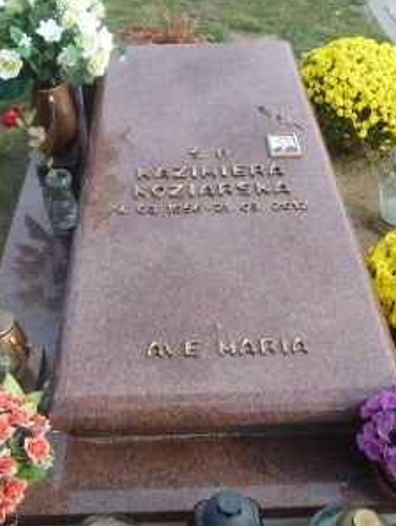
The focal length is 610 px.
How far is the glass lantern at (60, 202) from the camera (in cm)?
177.0
